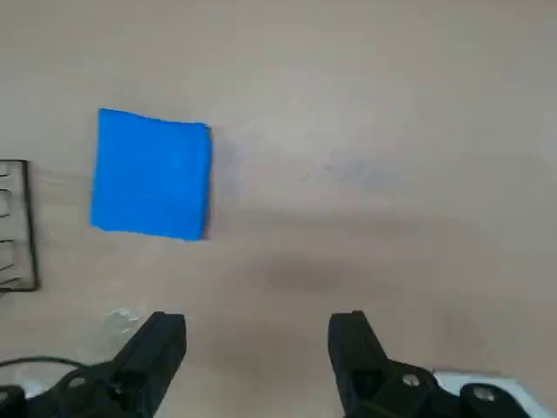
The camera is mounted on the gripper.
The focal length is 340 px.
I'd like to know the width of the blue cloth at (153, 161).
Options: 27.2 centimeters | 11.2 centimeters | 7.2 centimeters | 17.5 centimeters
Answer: 17.5 centimeters
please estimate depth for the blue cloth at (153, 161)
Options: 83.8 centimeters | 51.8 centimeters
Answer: 51.8 centimeters
